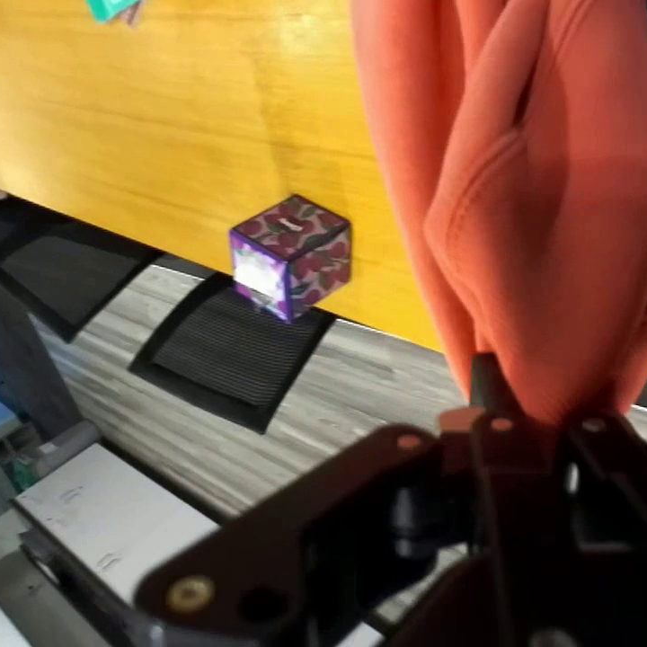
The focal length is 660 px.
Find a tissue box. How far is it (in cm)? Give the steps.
Position in the image: (293, 241)
Edge pixels: (239, 291), (342, 217)
Size in pixels = √((342 - 239)² + (291 - 217)²) = 127 px
Physical size ≈ 18.7 cm
Depth = focal length · physical size / size in pixels = 660 · 18.7 / 127 = 97.2 cm
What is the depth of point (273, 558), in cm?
9.1
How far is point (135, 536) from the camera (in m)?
4.13
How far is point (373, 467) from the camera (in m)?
0.11
